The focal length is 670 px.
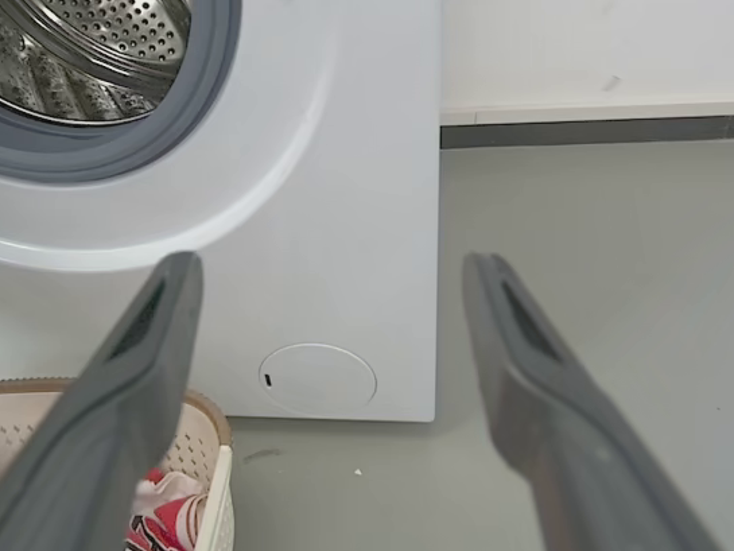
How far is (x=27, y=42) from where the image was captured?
78.7cm

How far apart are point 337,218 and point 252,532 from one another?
1.048ft

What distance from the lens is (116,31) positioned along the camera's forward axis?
81.7 cm

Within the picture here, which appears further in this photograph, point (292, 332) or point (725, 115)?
point (725, 115)

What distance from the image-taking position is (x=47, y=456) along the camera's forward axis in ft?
0.243

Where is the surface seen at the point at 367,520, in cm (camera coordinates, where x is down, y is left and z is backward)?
(22.7, 0.2, -63.5)

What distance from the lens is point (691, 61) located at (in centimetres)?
103.5

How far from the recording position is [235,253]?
1.776 feet

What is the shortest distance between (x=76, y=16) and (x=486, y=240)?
0.626m

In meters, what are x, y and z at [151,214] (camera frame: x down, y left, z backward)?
(-0.051, 0.180, -0.538)

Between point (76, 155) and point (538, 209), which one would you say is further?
point (538, 209)

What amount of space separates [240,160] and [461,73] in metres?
0.656

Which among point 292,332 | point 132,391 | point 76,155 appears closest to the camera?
point 132,391

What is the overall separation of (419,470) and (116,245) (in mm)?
363

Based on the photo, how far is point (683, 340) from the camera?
792 millimetres

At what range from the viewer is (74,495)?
0.235 ft

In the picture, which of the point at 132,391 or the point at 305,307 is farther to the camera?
the point at 305,307

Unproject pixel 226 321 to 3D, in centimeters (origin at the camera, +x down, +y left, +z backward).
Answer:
(4.0, 12.7, -59.3)

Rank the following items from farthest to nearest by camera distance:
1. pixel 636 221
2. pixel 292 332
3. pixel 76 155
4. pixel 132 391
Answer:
pixel 636 221
pixel 292 332
pixel 76 155
pixel 132 391

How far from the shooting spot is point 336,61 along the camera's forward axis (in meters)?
0.430

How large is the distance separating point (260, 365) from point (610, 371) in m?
0.393

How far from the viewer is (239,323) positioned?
1.958 feet

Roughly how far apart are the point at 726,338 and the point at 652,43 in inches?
19.01
